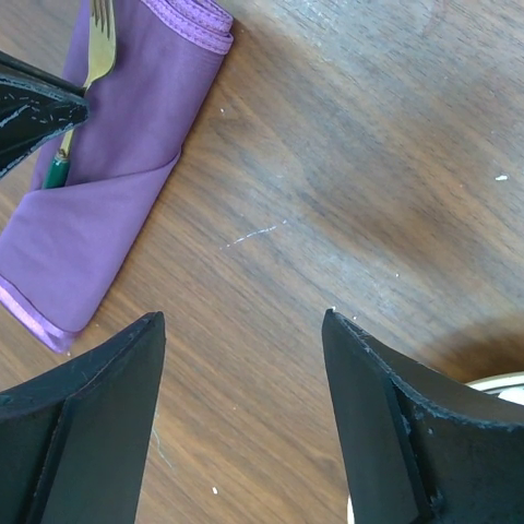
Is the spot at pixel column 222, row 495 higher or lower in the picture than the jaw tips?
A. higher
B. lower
B
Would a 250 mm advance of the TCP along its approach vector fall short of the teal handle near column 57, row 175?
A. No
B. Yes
A
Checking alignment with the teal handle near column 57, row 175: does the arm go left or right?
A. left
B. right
A
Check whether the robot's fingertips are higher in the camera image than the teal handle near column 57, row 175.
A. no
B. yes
A
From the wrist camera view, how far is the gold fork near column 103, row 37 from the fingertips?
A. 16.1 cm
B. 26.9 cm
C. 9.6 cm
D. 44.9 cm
A
